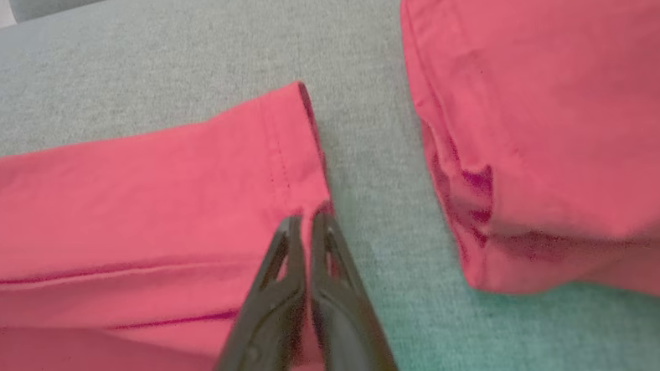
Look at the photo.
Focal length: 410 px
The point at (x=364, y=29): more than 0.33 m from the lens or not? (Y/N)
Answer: N
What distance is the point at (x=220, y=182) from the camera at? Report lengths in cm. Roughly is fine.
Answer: about 14 cm
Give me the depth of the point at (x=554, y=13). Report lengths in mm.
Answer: about 140 mm
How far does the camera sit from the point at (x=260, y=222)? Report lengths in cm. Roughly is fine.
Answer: about 13 cm
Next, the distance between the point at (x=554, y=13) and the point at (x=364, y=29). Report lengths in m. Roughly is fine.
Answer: about 0.09 m
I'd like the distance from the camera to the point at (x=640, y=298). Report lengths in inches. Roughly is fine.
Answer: about 5 in
